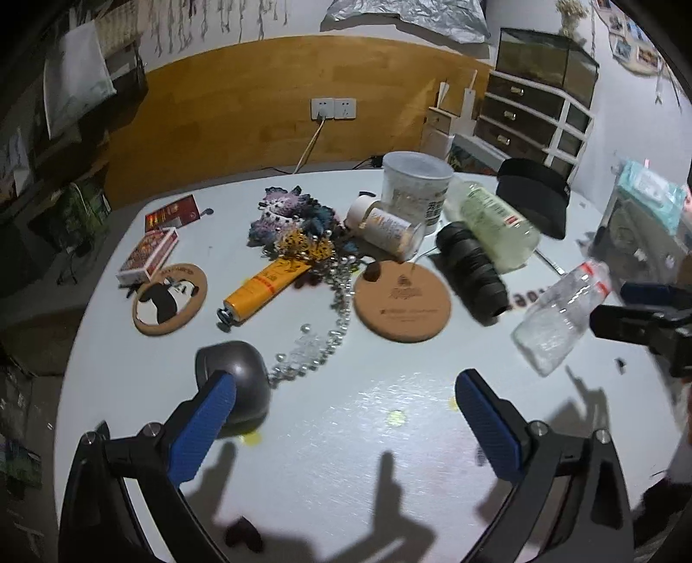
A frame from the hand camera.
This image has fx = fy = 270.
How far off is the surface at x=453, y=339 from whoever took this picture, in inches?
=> approximately 8.9 in
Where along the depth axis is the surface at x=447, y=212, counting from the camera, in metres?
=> approximately 0.362 m
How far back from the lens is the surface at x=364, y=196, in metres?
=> approximately 0.286 m
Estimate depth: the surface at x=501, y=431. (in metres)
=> approximately 0.065 m
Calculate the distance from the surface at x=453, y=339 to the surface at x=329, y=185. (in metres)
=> approximately 0.313 m
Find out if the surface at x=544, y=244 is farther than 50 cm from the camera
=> no
